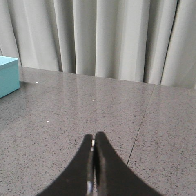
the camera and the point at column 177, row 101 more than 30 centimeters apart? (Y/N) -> Y
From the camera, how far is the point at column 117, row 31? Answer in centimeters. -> Approximately 71.4 centimeters.
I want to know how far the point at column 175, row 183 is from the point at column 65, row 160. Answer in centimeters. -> The distance is about 19.3 centimeters.
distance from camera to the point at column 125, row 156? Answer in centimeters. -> Somewhere near 39.1 centimeters.
